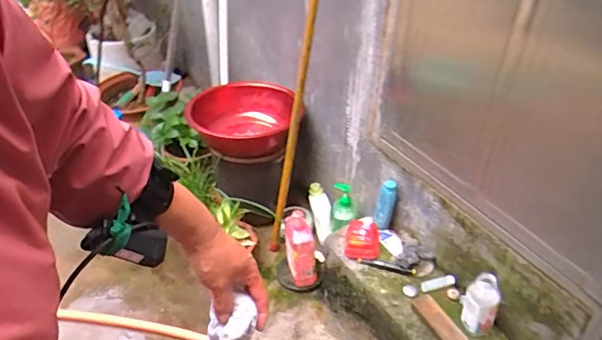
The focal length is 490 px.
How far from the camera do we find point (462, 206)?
125.2 centimetres

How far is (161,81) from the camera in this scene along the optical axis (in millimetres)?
2158

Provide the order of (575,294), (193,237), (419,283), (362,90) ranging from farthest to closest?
(362,90) > (419,283) > (575,294) > (193,237)

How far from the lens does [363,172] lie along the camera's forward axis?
1.642 m

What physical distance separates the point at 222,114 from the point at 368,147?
25.86 inches

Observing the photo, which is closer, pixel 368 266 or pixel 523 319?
pixel 523 319

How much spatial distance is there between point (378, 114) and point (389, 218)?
32.7 cm

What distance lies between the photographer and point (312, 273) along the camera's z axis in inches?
63.96

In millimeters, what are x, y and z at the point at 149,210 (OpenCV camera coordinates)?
(-153, 41, 493)

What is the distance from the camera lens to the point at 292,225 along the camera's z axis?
1567mm

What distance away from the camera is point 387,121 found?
146.2 centimetres

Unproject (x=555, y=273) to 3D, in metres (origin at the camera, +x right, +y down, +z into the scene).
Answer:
(0.560, 0.228, 1.070)

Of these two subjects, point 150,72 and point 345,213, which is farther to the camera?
point 150,72

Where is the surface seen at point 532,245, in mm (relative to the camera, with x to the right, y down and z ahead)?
(525, 171, 1104)

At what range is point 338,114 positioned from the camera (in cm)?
168.8

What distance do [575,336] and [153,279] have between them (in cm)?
130.6

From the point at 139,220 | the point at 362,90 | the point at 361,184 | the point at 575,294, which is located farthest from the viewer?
the point at 361,184

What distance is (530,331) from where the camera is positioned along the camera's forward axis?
116.7 centimetres

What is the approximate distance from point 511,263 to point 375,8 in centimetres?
76.0

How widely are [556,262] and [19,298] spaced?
1096mm

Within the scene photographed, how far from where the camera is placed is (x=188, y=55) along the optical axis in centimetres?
279.6

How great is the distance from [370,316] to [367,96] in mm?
650

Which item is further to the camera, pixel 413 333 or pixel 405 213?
pixel 405 213
